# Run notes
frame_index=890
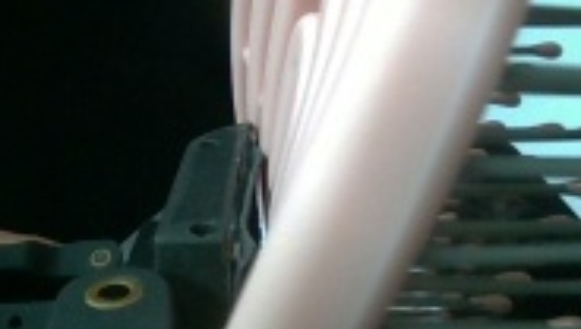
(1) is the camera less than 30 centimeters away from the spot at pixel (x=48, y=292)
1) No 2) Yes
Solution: 2
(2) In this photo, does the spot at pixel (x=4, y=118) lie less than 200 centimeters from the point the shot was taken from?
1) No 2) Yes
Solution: 2
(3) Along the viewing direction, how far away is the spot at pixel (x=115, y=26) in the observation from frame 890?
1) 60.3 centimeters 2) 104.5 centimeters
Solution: 2
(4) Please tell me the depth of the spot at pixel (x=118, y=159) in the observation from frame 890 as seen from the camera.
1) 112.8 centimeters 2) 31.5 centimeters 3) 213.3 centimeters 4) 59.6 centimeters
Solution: 1
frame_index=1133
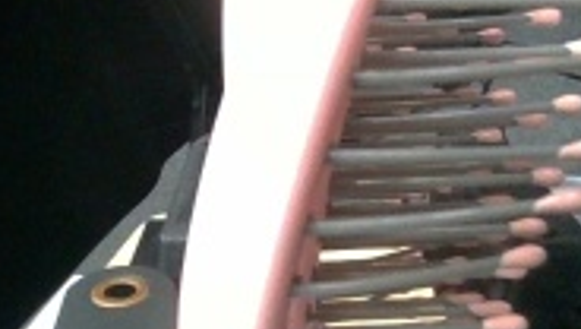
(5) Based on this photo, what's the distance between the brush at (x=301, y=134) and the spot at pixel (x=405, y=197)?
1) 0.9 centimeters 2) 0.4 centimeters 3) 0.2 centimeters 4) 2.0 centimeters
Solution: 4
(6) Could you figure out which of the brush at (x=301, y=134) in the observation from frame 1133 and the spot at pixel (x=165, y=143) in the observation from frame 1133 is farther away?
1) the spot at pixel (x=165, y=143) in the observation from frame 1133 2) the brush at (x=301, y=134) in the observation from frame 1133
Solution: 1
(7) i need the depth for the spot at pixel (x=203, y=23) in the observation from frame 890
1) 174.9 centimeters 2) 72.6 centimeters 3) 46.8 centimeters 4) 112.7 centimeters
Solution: 4
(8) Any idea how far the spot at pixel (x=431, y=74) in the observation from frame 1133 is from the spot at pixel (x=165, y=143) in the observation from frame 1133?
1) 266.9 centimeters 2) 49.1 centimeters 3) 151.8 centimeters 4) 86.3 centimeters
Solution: 3
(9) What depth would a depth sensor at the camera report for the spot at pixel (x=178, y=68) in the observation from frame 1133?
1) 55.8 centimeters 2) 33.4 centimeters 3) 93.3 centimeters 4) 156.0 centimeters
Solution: 4
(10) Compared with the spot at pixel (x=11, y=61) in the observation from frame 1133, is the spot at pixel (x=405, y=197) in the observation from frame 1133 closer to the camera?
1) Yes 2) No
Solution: 1
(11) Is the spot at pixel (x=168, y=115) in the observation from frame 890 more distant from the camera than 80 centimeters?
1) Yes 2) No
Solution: 1
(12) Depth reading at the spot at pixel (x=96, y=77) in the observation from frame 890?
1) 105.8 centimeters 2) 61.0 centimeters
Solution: 1
